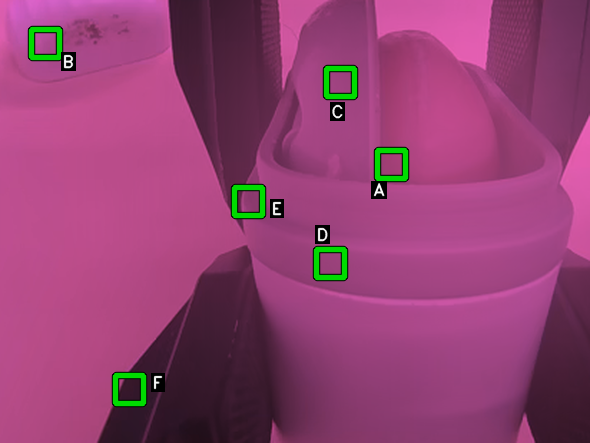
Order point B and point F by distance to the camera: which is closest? point F
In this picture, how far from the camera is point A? 7.2 centimeters
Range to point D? 6.3 centimeters
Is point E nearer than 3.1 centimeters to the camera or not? no
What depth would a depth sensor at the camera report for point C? 7.1 centimeters
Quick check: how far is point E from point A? 1.9 centimeters
